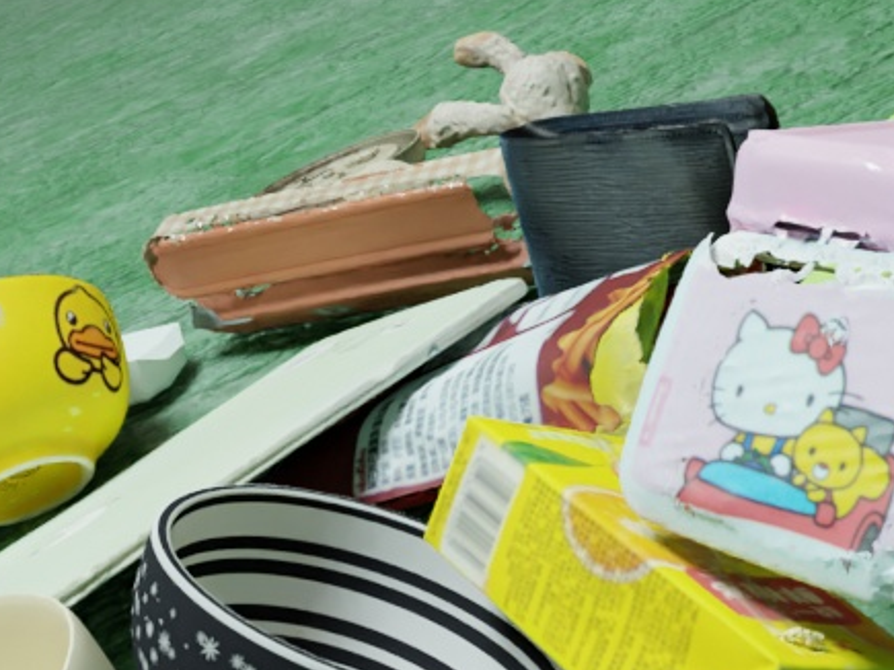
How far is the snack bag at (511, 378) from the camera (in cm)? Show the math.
Edge pixels: (262, 476), (666, 315)
Physical size: about 15.1 cm
Apparent size = sqrt((666 - 262)^2 + (476 - 315)^2) = 435 px
Focal length: about 1890 px
Depth = focal length * physical size / apparent size = 1890 * 15.1 / 435 = 65.6 cm
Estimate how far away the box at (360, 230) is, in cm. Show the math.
Edge pixels: (144, 255), (501, 175)
Physical size: about 15.5 cm
Apparent size = sqrt((501 - 144)^2 + (255 - 175)^2) = 366 px
Depth = focal length * physical size / apparent size = 1890 * 15.5 / 366 = 80.0 cm
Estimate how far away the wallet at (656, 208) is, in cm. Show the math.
Edge pixels: (510, 194), (779, 124)
Physical size: about 10.1 cm
Apparent size = sqrt((779 - 510)^2 + (194 - 124)^2) = 278 px
Depth = focal length * physical size / apparent size = 1890 * 10.1 / 278 = 68.7 cm
